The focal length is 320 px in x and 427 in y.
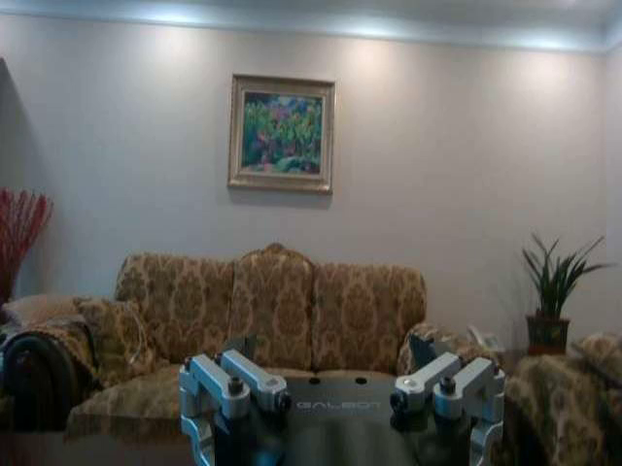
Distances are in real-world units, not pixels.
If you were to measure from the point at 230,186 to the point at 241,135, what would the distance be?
0.299m

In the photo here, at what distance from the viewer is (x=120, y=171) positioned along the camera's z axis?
90.15 inches

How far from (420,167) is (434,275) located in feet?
2.022

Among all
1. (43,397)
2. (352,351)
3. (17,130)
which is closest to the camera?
(43,397)

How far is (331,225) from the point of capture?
91.99 inches

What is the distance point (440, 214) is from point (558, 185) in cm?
95.0

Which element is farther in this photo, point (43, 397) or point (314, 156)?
point (314, 156)

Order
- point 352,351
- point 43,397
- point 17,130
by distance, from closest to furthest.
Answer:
point 43,397 → point 352,351 → point 17,130

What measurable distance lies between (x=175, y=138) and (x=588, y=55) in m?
3.244

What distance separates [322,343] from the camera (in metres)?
1.928

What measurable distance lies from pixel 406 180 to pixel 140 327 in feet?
6.277

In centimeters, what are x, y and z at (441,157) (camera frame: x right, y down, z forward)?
(96.8, -45.8, 238.7)

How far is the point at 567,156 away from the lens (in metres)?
2.425

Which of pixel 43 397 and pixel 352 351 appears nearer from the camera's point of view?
pixel 43 397

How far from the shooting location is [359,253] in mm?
2330

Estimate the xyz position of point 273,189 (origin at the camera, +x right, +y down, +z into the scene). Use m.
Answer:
(-0.302, -0.269, 2.346)

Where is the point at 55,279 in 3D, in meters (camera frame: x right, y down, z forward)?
(-1.843, 0.221, 2.224)

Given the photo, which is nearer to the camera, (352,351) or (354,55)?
(352,351)

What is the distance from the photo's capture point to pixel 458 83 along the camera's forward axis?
2.427 meters

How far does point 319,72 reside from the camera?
239.8 centimetres

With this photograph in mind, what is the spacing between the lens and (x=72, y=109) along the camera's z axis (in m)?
2.309

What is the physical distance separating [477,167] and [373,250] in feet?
3.081

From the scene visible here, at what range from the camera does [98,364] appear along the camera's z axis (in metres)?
1.479
